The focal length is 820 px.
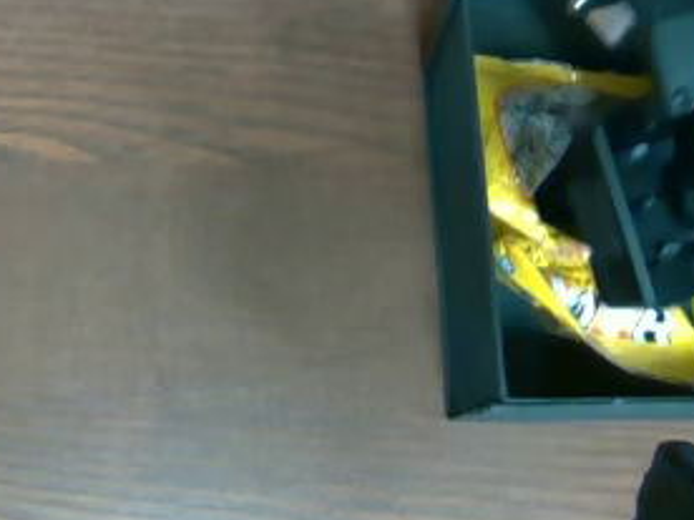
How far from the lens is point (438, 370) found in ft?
1.297

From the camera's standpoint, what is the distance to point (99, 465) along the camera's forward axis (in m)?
0.370

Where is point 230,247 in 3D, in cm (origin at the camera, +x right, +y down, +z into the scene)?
(-5.8, -0.7, 40.0)

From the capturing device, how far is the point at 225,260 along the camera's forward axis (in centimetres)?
39.8

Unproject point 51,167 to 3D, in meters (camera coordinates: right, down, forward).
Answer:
(-0.151, -0.048, 0.402)

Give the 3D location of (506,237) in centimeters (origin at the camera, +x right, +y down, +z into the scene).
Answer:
(7.1, -1.1, 38.0)

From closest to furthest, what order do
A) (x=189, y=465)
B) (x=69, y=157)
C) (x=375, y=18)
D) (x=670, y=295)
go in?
(x=670, y=295), (x=189, y=465), (x=69, y=157), (x=375, y=18)

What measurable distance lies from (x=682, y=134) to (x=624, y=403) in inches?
4.11

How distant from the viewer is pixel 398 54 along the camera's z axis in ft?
1.425

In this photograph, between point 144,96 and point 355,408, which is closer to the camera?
point 355,408

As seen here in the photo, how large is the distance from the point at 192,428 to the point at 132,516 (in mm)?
46

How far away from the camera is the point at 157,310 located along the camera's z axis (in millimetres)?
390

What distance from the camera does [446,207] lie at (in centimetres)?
39.4

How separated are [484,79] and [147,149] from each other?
0.560 ft

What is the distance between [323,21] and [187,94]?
0.084m

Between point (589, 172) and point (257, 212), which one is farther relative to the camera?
point (257, 212)

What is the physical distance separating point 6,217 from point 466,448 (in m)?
0.248

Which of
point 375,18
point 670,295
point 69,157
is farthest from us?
point 375,18

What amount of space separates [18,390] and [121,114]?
147mm

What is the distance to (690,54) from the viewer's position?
27.2 cm

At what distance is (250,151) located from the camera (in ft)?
1.356

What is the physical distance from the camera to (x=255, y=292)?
39.6cm
